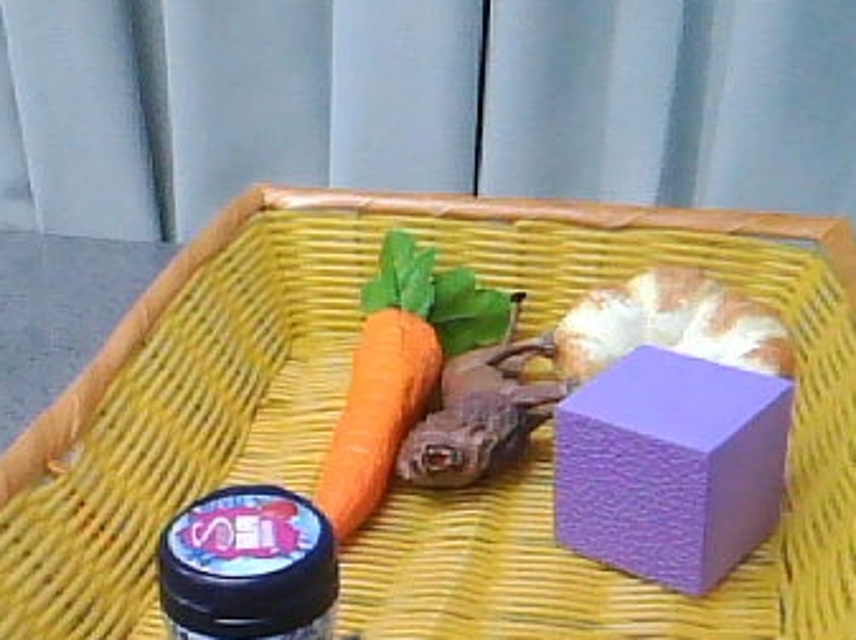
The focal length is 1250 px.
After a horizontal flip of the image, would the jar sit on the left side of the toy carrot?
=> No.
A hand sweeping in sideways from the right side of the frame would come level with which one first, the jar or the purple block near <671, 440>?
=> The purple block.
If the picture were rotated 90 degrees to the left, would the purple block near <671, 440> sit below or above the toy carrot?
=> Above.
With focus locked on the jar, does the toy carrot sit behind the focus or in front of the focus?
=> Behind the focus.
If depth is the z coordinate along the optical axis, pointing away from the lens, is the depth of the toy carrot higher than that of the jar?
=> Yes.
